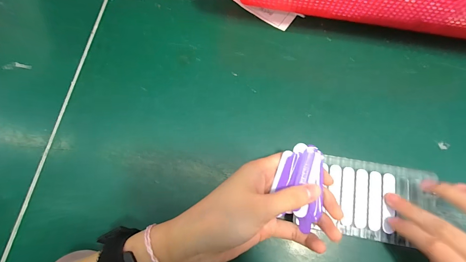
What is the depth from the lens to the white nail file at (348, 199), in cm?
23.0
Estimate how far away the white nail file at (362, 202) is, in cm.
22.9
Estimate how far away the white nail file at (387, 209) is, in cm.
22.8
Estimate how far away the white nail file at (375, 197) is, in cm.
22.8
